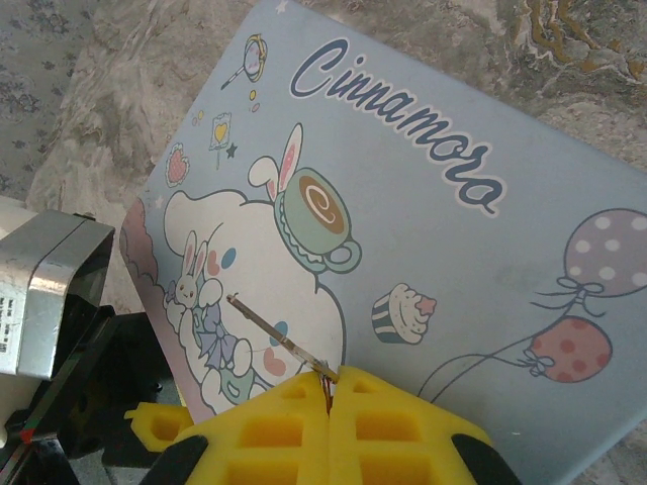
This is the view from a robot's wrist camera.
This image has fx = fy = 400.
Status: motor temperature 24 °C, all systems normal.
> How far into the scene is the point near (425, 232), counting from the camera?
Around 9.3 cm.
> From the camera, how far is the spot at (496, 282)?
Around 8.2 cm.
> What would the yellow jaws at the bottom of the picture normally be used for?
Gripping and holding objects
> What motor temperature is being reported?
24 °C
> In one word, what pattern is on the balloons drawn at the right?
Dots
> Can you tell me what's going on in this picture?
A yellow gripper holds a thin metal piece above a pale blue mat printed with a cartoon white character, which lies on a marbled surface.
